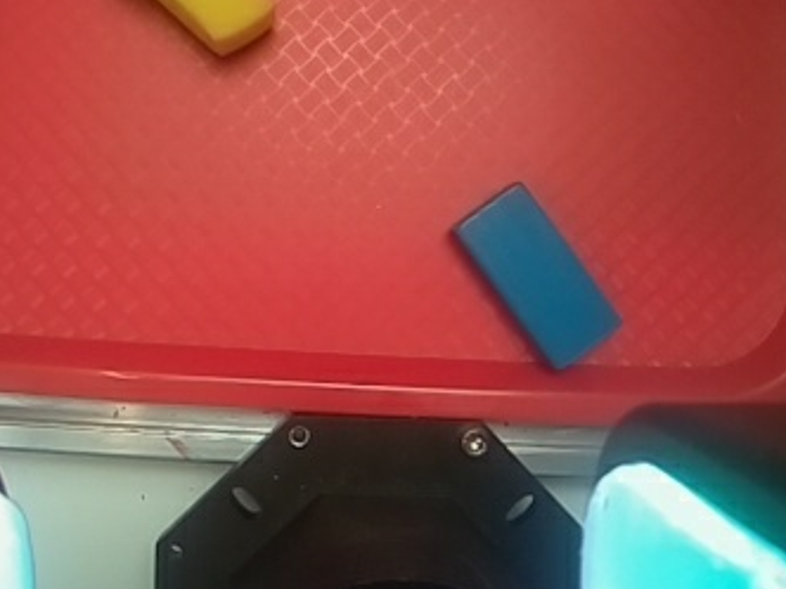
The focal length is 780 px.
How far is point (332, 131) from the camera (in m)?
0.292
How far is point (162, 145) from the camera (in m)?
0.294
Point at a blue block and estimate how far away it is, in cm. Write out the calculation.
Location: (538, 275)
Edges: (484, 203), (591, 351)
Size in the image = sqrt((591 - 484)**2 + (351 - 203)**2) = 183 px
Physical size ~ 6.3 cm
Distance from the camera = focal length * physical size / size in the image = 780 * 6.3 / 183 = 26.9 cm
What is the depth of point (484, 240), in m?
0.272
